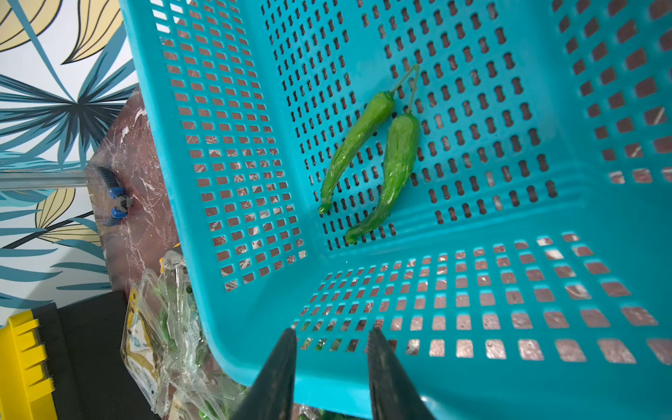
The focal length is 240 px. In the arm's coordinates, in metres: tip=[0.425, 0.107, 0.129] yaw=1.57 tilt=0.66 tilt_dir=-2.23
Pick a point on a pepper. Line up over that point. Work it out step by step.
Pepper: at (379, 110)
Going straight down, the gripper lands at: (392, 277)
Offset right in the image ≈ -0.015 m
Offset up in the image ≈ 0.109 m
Image right, in the arm's axes = (cos(yaw), sin(yaw)) = (cos(1.57), sin(1.57)) = (0.001, 1.000)
Image up, in the arm's axes = (-sin(yaw), cos(yaw)) = (-1.000, 0.001)
Move = offset right * image right + offset up * image up = -0.015 * (0.001, 1.000) + 0.109 * (-1.000, 0.001) = (-0.109, -0.015) m
New position = tip + move = (0.425, 0.107) + (-0.109, -0.015) = (0.316, 0.092) m
Length of the move = sqrt((-0.109)^2 + (-0.015)^2) = 0.110 m
Lined up before the move (within 0.02 m)? 0.110 >= 0.02, so no
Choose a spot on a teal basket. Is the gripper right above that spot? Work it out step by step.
Teal basket: at (509, 279)
Going straight down, the gripper lands at: (392, 277)
Offset right in the image ≈ 0.064 m
Offset up in the image ≈ 0.013 m
Image right, in the arm's axes = (cos(yaw), sin(yaw)) = (cos(1.57), sin(1.57)) = (0.001, 1.000)
Image up, in the arm's axes = (-sin(yaw), cos(yaw)) = (-1.000, 0.001)
Move = offset right * image right + offset up * image up = 0.064 * (0.001, 1.000) + 0.013 * (-1.000, 0.001) = (-0.013, 0.064) m
New position = tip + move = (0.425, 0.107) + (-0.013, 0.064) = (0.412, 0.171) m
Length of the move = sqrt((-0.013)^2 + 0.064^2) = 0.065 m
Lined up (within 0.02 m)? 0.065 >= 0.02, so no
